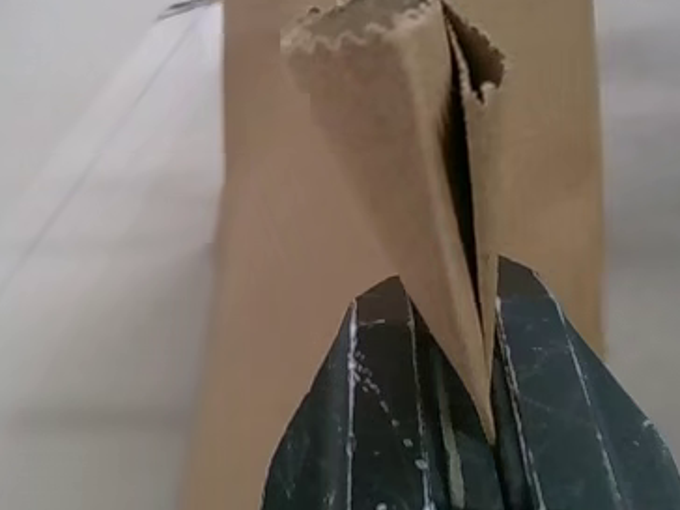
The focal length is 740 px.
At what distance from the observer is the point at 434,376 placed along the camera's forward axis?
66 mm

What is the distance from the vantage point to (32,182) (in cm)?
30.1

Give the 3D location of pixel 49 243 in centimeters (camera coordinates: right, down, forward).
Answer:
(-10.3, -0.4, 26.9)

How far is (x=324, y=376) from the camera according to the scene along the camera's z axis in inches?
2.65

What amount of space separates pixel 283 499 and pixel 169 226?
219 mm

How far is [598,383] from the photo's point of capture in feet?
0.209

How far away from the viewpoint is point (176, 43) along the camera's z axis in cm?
39.2

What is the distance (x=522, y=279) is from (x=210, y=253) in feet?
0.626

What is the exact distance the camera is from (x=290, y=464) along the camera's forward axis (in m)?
0.062

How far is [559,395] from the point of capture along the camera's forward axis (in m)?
0.062

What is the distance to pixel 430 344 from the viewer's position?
6.9 cm

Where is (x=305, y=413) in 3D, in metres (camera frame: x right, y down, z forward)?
(-0.003, 0.014, 0.065)

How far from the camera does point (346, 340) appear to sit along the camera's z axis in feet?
0.226

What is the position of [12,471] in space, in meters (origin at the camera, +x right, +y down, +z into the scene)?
(-0.084, 0.056, 0.194)
